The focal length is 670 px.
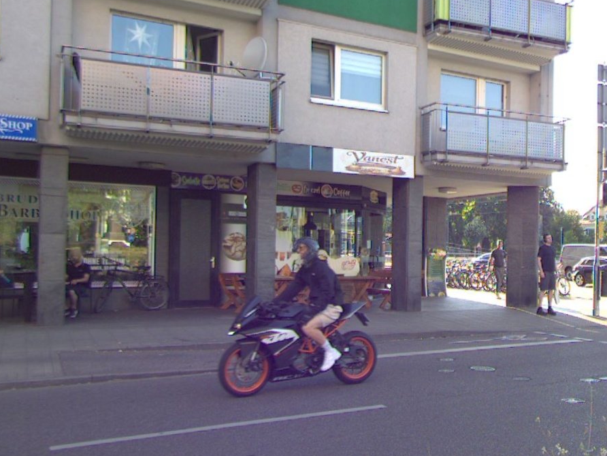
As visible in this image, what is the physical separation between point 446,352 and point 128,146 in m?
7.23

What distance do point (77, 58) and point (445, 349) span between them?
8.03 metres

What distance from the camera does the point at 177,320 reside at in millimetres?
13061

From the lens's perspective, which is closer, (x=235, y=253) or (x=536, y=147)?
(x=536, y=147)

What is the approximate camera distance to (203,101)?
42.3ft

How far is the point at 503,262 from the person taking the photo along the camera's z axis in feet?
56.4

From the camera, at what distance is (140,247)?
1634 centimetres

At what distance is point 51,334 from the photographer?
37.4 feet

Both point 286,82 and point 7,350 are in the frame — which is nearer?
point 7,350

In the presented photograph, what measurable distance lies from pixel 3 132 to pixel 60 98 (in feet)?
3.58

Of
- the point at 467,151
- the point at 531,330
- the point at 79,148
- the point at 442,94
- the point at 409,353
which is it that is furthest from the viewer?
the point at 442,94

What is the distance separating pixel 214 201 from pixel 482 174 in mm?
6551

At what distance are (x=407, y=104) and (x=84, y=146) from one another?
22.2 feet

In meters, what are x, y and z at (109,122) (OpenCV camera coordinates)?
(-3.27, -1.75, 12.56)

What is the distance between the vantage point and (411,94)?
15.5 meters

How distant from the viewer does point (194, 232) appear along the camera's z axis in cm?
1666

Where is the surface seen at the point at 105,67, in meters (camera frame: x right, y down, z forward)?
(-3.28, -2.64, 12.44)

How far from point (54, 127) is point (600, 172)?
11.8 m

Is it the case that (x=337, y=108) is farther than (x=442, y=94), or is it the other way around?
(x=442, y=94)

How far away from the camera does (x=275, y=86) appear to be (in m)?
13.5

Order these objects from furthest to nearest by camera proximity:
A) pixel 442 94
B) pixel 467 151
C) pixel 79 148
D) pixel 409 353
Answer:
1. pixel 442 94
2. pixel 467 151
3. pixel 79 148
4. pixel 409 353

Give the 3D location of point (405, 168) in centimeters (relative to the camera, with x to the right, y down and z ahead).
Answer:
(235, -132, 1537)

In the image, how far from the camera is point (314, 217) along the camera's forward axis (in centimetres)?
2439
